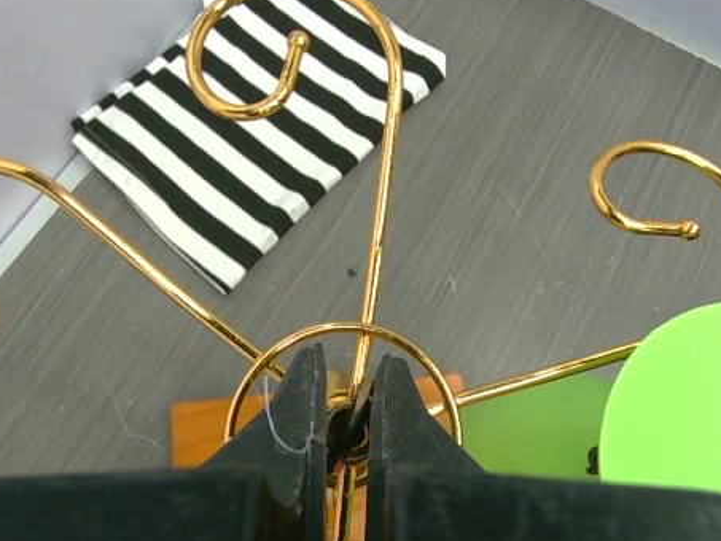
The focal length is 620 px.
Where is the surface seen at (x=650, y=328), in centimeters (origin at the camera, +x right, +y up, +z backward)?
(23.5, -4.7, -50.1)

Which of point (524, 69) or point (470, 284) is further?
point (524, 69)

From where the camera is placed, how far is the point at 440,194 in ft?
1.744

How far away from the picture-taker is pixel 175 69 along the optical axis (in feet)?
1.802

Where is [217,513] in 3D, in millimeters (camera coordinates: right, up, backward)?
(-8, -13, -33)

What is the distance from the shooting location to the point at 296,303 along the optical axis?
1.612 ft

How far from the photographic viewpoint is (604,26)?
1.984 ft

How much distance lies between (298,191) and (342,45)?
15.2 cm

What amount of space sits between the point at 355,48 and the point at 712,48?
34.7 cm

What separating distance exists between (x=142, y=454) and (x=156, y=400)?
4.0 cm

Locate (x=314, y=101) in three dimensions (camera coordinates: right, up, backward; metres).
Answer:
(-0.040, 0.146, -0.545)

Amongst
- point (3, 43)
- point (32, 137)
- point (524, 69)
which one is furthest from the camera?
point (524, 69)

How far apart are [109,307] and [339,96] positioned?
261 mm

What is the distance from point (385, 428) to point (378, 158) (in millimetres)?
461

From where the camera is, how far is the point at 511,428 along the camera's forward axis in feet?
1.505

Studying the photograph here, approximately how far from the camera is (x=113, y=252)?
1.630ft

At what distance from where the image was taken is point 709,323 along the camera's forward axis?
0.137 meters

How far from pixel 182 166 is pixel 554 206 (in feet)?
1.032

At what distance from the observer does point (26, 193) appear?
20.11 inches

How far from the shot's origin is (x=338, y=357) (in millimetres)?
468

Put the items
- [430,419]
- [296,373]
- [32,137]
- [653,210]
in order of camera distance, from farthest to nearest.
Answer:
[653,210] > [32,137] > [296,373] > [430,419]

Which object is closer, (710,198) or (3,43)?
(3,43)

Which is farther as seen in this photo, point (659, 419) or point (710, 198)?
point (710, 198)
